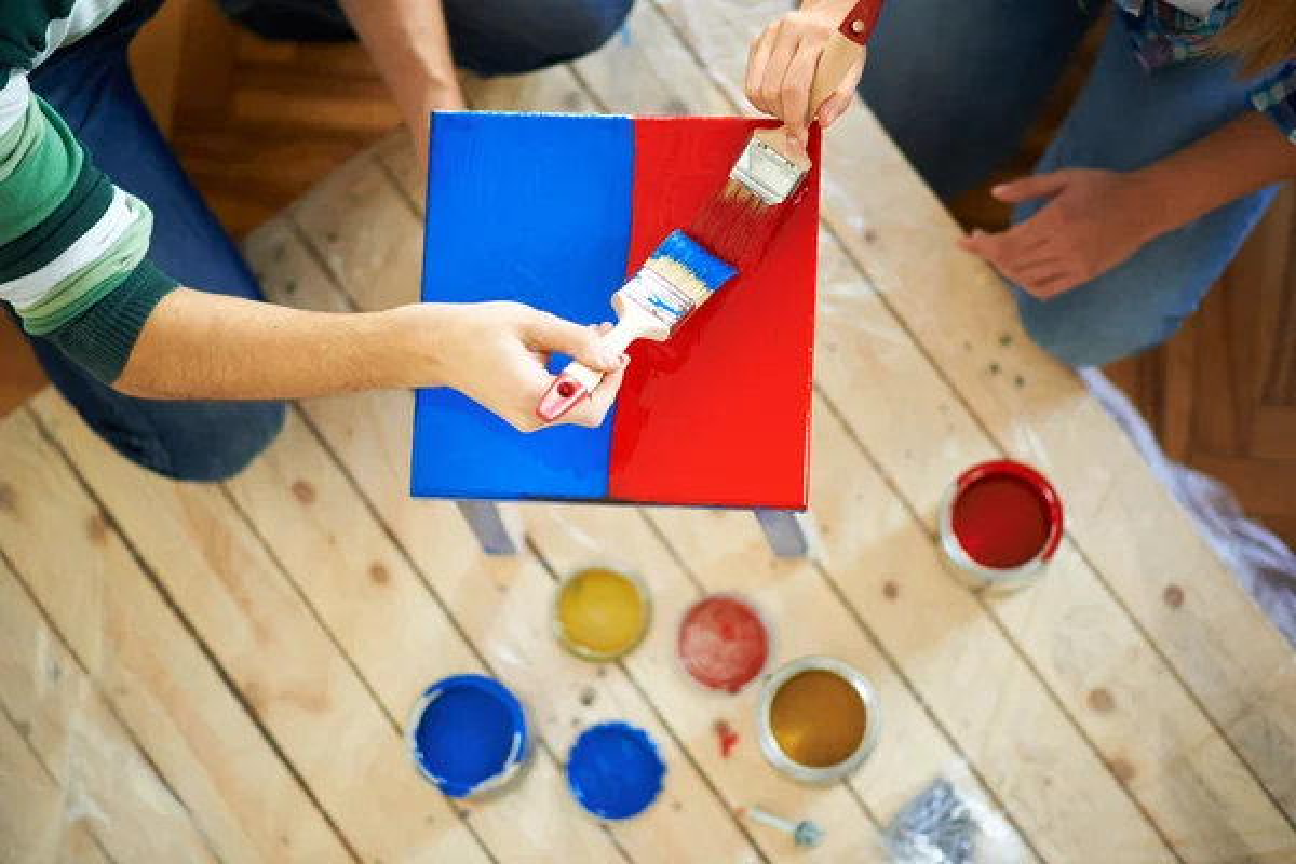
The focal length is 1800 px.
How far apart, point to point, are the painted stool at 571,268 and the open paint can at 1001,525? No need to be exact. 0.5 m
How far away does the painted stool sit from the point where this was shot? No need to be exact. 1.4 m
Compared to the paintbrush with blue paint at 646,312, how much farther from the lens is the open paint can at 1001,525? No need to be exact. 0.3 m
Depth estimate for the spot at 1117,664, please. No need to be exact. 1.6 m
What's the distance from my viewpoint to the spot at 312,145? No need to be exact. 1.9 m
